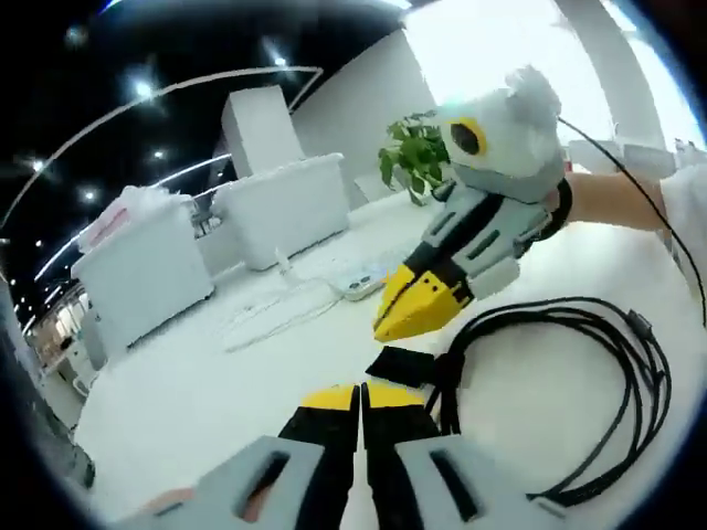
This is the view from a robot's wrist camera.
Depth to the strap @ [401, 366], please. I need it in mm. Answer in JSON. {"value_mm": 170}
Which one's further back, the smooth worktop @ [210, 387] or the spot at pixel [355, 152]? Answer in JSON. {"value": "spot at pixel [355, 152]"}
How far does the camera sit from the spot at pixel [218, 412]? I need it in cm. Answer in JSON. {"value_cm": 15.9}
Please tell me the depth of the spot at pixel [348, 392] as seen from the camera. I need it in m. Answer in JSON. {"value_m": 0.091}
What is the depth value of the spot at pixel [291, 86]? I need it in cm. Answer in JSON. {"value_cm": 275.4}
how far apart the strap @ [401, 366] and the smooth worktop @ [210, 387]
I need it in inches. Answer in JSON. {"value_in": 8.3}
